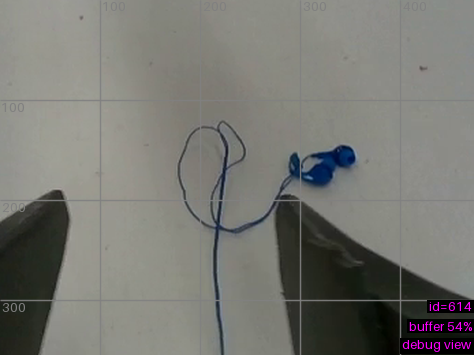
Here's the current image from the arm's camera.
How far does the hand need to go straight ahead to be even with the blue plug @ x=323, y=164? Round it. Approx. 16 cm.
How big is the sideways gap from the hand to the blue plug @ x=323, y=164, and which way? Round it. Right 10 cm.
